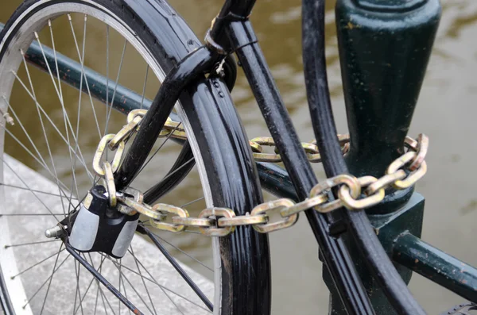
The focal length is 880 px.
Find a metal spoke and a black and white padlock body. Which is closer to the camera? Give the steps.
Metal spoke: at (63, 113), depth ≈ 140.9 cm
Black and white padlock body: at (102, 227), depth ≈ 117.9 cm
Comparison: 117.9 < 140.9
Answer: black and white padlock body
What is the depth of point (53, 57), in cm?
147.3
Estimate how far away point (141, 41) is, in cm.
111.4
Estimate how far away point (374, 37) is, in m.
0.93
